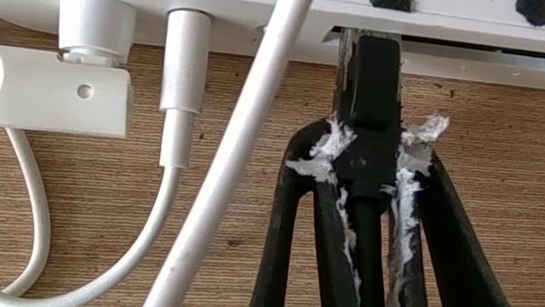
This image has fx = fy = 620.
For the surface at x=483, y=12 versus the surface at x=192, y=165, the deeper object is the surface at x=192, y=165.
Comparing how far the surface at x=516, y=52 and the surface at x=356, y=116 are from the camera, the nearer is the surface at x=356, y=116.
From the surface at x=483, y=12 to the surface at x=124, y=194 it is 90 millimeters.
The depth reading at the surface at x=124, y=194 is 147 millimeters.
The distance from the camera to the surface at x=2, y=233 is 142 millimeters.
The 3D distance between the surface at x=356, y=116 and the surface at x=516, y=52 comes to 61 millimeters.
